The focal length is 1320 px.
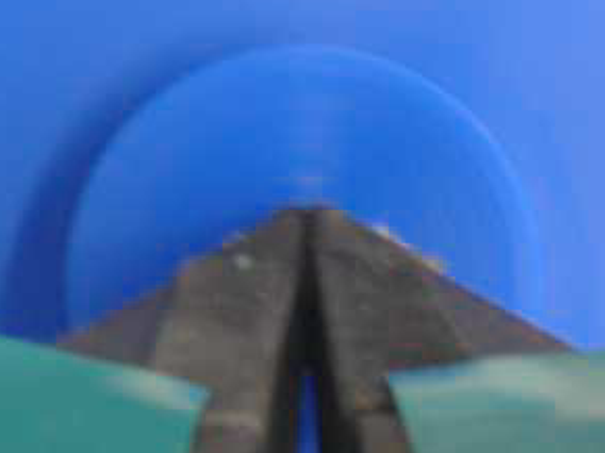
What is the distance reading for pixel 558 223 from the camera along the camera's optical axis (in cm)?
16.2

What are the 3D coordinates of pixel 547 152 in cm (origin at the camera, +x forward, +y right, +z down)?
(16.2, 3.0, -0.9)

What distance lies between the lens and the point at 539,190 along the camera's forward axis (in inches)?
6.39

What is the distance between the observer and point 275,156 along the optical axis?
0.159 meters

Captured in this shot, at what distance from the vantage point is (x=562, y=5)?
0.532ft

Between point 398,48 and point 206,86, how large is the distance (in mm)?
24

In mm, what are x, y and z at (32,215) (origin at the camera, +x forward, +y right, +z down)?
(161, -33, -1)

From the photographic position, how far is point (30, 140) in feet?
0.527

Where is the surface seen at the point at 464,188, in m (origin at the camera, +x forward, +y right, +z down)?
(0.160, 0.020, -0.005)

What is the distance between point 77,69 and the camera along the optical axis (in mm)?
161

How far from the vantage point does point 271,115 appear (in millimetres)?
159

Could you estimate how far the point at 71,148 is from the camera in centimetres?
16.1

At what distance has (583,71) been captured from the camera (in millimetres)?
162
